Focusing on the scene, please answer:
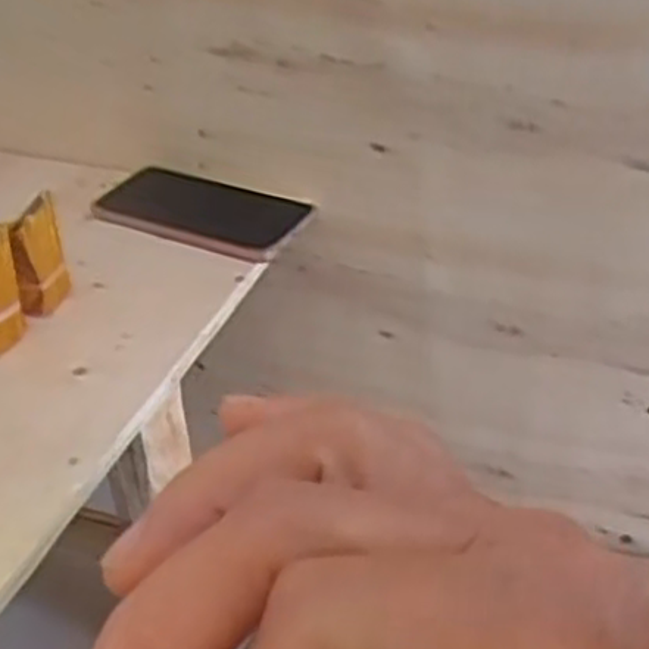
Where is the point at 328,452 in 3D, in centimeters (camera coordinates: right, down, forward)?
(0.1, 2.2, 16.7)

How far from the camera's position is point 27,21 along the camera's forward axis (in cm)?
75.2

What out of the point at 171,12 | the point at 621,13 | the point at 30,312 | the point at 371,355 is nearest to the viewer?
the point at 621,13

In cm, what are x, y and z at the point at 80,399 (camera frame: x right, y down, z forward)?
(-14.8, 4.6, 59.9)

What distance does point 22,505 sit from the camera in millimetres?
524

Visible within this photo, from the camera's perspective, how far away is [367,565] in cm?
13.5

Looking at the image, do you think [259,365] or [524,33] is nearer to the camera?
[524,33]

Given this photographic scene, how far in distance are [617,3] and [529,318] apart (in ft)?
0.866

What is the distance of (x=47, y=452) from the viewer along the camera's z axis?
55.9 cm

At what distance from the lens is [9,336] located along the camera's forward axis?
64.4cm

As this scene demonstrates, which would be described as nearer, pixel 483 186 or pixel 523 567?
pixel 523 567

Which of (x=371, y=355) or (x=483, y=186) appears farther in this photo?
(x=371, y=355)

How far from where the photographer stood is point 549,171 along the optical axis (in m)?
0.697

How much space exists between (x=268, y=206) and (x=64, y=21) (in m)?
0.203

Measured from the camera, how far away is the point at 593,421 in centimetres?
83.0

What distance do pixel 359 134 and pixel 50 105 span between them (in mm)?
260

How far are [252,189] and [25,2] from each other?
0.700 ft

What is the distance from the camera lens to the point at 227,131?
0.769 meters

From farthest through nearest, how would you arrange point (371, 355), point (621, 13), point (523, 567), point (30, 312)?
point (371, 355) → point (30, 312) → point (621, 13) → point (523, 567)

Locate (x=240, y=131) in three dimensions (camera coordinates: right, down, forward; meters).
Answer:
(-0.064, -0.147, 0.765)

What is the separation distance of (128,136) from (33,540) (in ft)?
1.301

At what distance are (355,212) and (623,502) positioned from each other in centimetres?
36.5

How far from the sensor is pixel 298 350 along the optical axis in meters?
0.895
